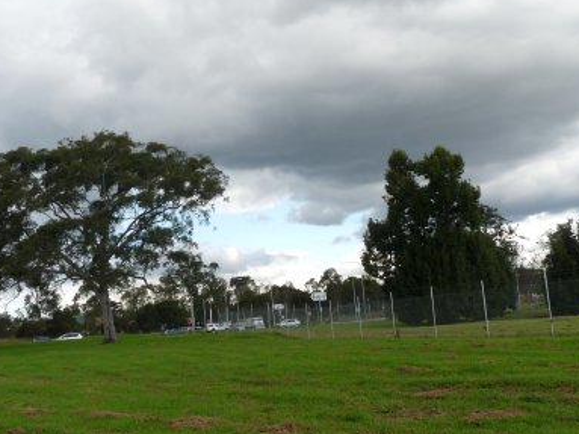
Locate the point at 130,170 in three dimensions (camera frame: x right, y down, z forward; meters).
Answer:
(-9.83, -2.88, 43.43)

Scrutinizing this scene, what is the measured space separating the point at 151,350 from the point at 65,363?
18.4 ft

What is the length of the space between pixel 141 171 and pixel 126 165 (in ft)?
3.23

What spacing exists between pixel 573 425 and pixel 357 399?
3.97 m

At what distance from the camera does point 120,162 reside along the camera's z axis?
4360 cm

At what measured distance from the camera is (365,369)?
15600mm

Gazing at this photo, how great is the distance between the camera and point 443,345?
20.3 meters

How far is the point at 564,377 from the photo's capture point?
1204cm

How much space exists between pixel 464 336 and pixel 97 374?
491 inches

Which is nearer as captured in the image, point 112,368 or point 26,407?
point 26,407

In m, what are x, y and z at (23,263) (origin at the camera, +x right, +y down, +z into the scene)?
(-15.03, 2.66, 39.37)

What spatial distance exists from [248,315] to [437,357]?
38257mm

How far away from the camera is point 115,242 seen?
141 ft

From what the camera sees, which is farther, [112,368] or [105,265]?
[105,265]

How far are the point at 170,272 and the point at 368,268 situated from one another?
22460 mm

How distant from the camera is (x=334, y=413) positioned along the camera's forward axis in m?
10.5

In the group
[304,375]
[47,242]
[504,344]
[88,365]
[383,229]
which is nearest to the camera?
[304,375]

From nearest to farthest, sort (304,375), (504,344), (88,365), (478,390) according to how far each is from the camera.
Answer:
(478,390), (304,375), (504,344), (88,365)

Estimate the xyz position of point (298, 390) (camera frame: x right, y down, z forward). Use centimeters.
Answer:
(17, 330, 1317)

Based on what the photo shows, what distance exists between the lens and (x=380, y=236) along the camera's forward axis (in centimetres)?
5810

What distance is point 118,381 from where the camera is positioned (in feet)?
57.6

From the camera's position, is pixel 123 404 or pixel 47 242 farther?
pixel 47 242

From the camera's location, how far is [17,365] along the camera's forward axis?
26.1 metres
